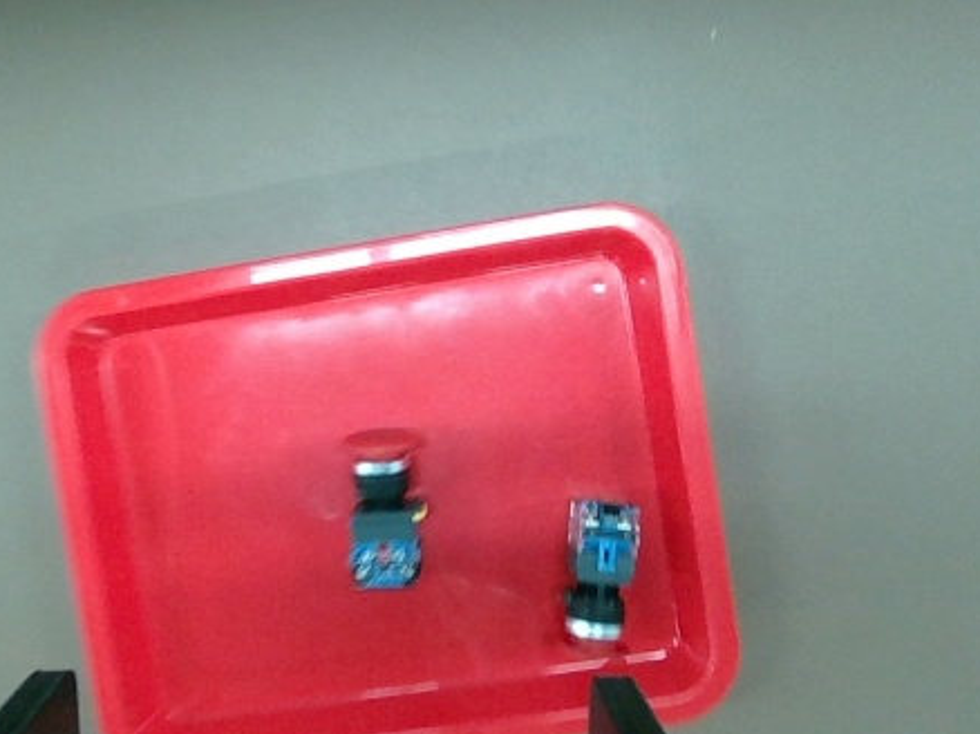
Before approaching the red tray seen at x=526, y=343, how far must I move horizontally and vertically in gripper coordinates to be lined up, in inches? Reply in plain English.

The in-plane displacement from the gripper axis to the red tray seen at x=526, y=343 amounts to 3.2 inches to the right and 1.9 inches up.

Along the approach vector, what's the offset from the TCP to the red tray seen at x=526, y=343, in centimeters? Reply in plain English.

The forward offset of the red tray seen at x=526, y=343 from the gripper's fingertips along the gripper's axis is 30.0 centimeters.

